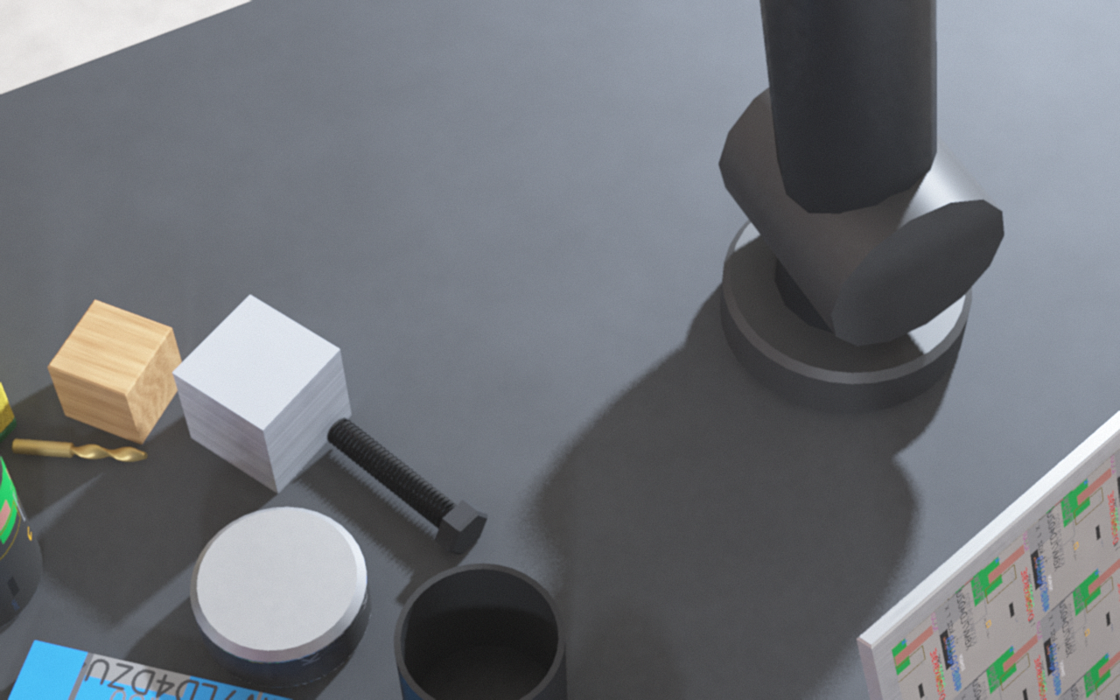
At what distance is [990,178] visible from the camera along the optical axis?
3.960ft

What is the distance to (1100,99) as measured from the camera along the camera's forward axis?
1240mm

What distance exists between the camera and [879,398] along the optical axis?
3.619ft

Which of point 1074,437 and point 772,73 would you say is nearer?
point 772,73

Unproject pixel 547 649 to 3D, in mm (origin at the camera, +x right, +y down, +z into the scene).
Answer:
(-6, 141, 1007)

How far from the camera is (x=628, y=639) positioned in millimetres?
1042

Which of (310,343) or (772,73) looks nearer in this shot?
(772,73)

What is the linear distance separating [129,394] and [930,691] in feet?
1.473

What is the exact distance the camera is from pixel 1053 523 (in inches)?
33.45

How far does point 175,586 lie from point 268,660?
0.281 ft

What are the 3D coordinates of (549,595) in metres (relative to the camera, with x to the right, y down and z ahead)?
(-0.005, 0.111, 0.967)

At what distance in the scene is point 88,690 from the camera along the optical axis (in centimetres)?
101.5

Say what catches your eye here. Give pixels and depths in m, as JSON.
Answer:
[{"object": "bolt", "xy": [411, 487], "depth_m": 1.072}, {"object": "can", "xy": [281, 597], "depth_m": 1.019}]

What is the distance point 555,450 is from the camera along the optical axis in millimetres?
1106

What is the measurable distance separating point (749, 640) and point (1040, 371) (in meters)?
0.226

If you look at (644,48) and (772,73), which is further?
(644,48)

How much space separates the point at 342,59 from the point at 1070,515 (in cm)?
58.3

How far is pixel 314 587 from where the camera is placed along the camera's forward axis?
3.352 ft
